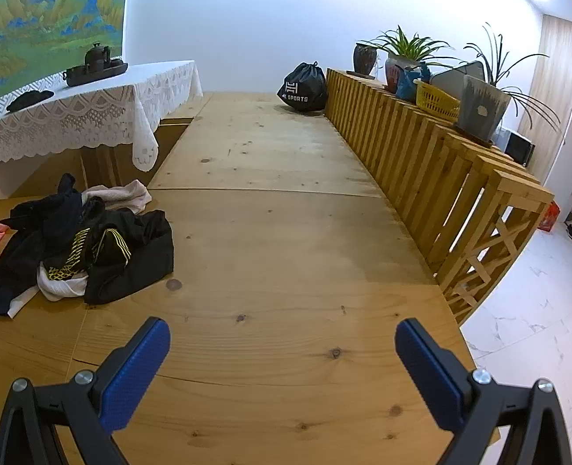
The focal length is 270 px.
Prompt: Can you tell how far the point at (x=289, y=85) is from the camera? Report lengths in centimeters.
Response: 131.3 cm

Prompt: Can you tell how far the point at (x=365, y=83) is from the camera? Report lengths in centimeters.
Response: 94.7 cm

Prompt: Can you tell how far the point at (x=280, y=35) is from the camera? Report lengths in centimeters.
Response: 147.9 cm

Prompt: Can you tell how far the point at (x=331, y=451) is from the camera? Report lengths in centimeters.
Response: 25.6 cm

Prompt: Can you tell how far the point at (x=218, y=323) is from the camera? Report lengths in centimeters.
Response: 39.3 cm

Prompt: Can you tell how far the point at (x=491, y=269) is from the camera? Report lengths in centimeters.
Response: 51.0 cm

Prompt: At what distance from the camera does the point at (x=279, y=190) appear? Report lengths in centimeters.
Response: 71.6 cm

